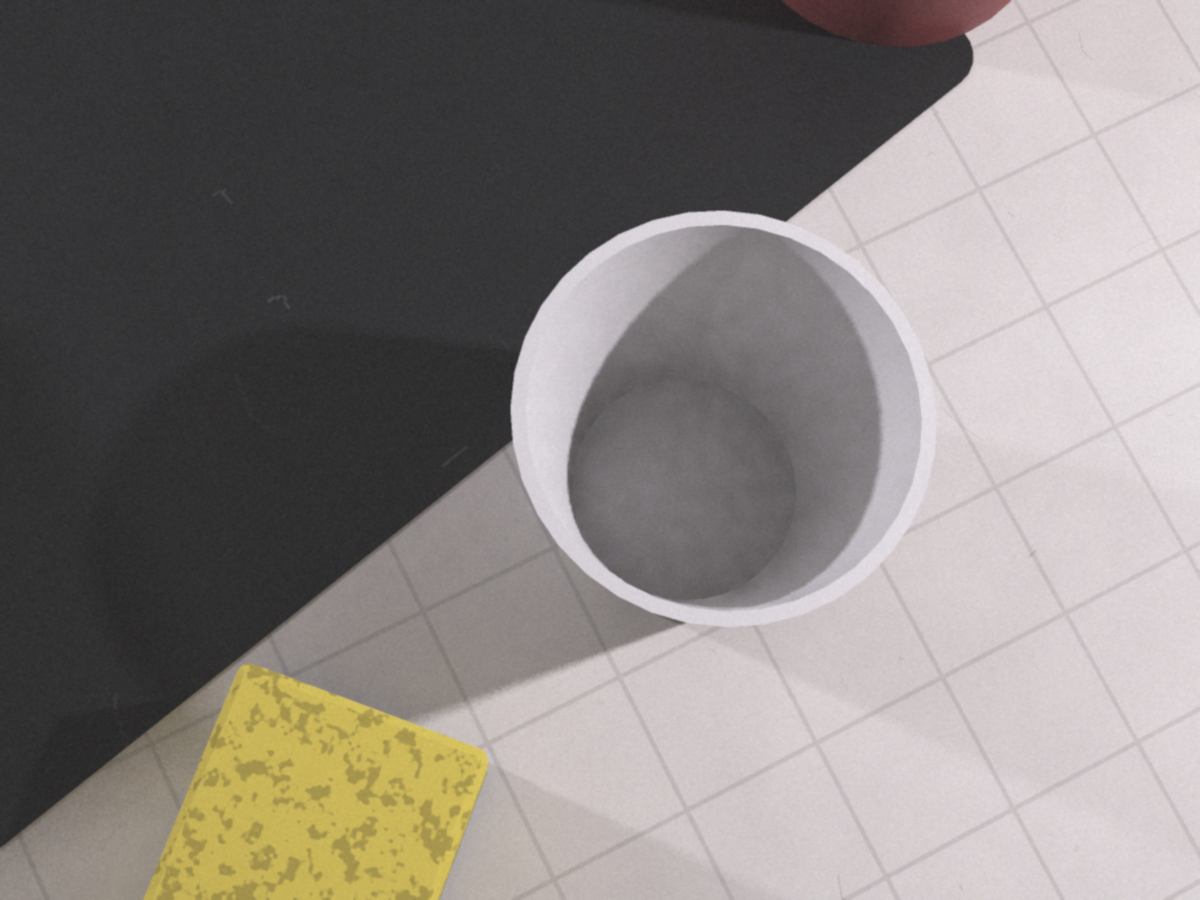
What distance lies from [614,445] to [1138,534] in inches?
5.11

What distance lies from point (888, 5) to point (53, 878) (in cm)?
28.5

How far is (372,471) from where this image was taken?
435 mm

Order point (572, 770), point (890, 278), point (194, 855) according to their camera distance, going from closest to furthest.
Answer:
point (194, 855) < point (572, 770) < point (890, 278)

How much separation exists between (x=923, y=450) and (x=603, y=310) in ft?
0.246

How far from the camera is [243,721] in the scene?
1.254 feet

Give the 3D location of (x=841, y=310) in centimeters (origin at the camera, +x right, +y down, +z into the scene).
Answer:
(5.1, -2.9, 38.3)

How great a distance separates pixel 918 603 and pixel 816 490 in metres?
0.041

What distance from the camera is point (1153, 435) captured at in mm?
450

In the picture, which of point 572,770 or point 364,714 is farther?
point 572,770

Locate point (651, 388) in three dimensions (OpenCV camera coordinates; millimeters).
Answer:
(12, -15, 440)

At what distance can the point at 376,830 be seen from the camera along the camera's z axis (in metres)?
0.379

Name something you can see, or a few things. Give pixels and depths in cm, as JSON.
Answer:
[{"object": "cup", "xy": [723, 418], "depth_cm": 44.0}]

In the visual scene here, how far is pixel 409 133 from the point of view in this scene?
45.5cm

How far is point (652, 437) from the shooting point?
437 mm

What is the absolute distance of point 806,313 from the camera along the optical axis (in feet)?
1.292

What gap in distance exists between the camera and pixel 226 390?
17.20 inches

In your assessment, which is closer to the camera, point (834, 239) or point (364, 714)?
point (364, 714)
